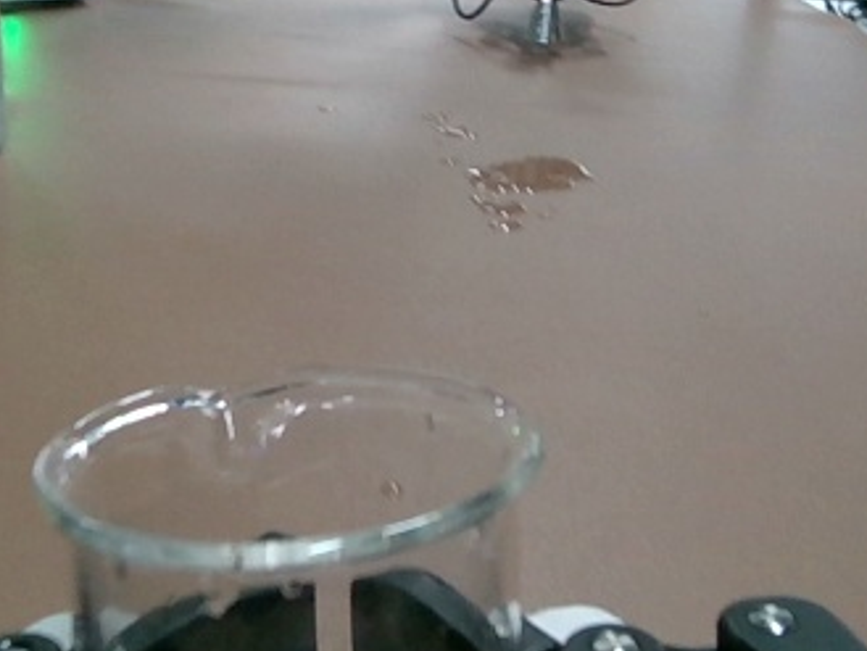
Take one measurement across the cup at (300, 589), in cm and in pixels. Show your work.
Physical span ≈ 4.6 cm
Edge pixels: (77, 589), (512, 589)
Apparent span = 512 - 77 = 435 px
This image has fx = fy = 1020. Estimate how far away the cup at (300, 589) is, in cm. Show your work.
Distance = focal length × physical span / apparent span = 1020 × 4.6 / 435 = 10.8 cm
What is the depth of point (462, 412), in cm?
21.1
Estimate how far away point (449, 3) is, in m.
1.313
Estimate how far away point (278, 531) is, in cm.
14.8
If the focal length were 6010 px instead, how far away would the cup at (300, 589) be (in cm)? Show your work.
Distance = focal length × physical span / apparent span = 6010 × 4.6 / 435 = 63.6 cm
